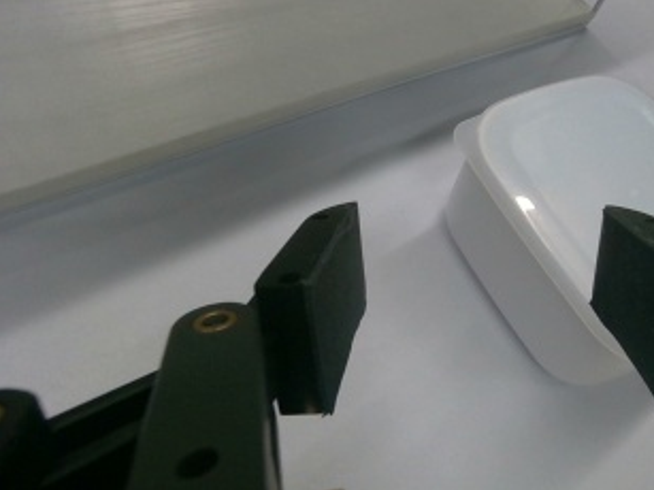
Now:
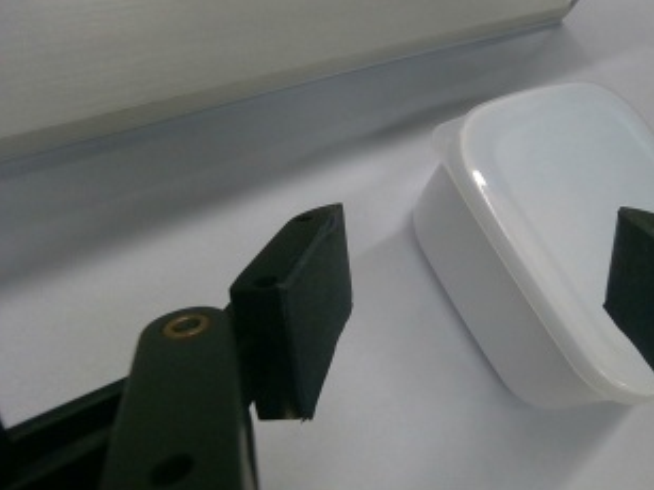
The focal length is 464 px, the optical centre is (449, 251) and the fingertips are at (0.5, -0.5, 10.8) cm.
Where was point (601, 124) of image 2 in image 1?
[619, 115]
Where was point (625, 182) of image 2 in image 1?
[645, 168]
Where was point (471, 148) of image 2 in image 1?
[490, 143]
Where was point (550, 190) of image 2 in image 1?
[570, 179]
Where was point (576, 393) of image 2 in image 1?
[609, 366]
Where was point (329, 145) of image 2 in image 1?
[368, 154]
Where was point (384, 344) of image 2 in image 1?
[423, 333]
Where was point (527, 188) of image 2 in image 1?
[546, 178]
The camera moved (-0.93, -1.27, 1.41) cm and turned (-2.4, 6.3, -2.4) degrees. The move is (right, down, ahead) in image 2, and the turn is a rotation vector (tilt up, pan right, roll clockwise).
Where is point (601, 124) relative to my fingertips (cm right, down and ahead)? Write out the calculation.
Same point in image 1: (619, 115)
Lens distortion: small
Without the rotation = (619, 115) rotated by (2.4, -6.3, 2.4) degrees = (571, 105)
Shift in x = 571 - 601 = -30 px
Pixels from centre = 571 - 449 = 122 px
Depth = (focal length * move right - pixels from centre * move ahead) / shift = (464 * (-0.93) - 122 * 1.41) / (-30) = (-431.52 - 172.02) / (-30) = -603.54 / (-30) = 20.1 cm
Right of the camera = (x - centre x) * depth / focal length = (601 - 449) * 20.1 / 464 = 6.6 cm
Down from the camera = (y - centre y) * depth / focal length = (124 - 251) * 20.1 / 464 = -5.5 cm
Offset = (right, down, depth) - fingertips = (6.6, -5.5, 20.1) - (0.5, -0.5, 10.8) = (6.1, -5.0, 9.3) cm
Between the fingers? no
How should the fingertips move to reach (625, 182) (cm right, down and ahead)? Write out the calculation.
Same point in image 1: (645, 168)
Lens distortion: small
Without the rotation = (645, 168) rotated by (2.4, -6.3, 2.4) degrees = (592, 158)
Shift in x = 592 - 625 = -33 px
Pixels from centre = 592 - 449 = 143 px
Depth = (focal length * move right - pixels from centre * move ahead) / shift = (464 * (-0.93) - 143 * 1.41) / (-33) = (-431.52 - 201.63) / (-33) = -633.15 / (-33) = 19.2 cm
Right of the camera = (x - centre x) * depth / focal length = (625 - 449) * 19.2 / 464 = 7.3 cm
Down from the camera = (y - centre y) * depth / focal length = (182 - 251) * 19.2 / 464 = -2.9 cm
Offset = (right, down, depth) - fingertips = (7.3, -2.9, 19.2) - (0.5, -0.5, 10.8) = (6.8, -2.4, 8.4) cm
Between the fingers? no
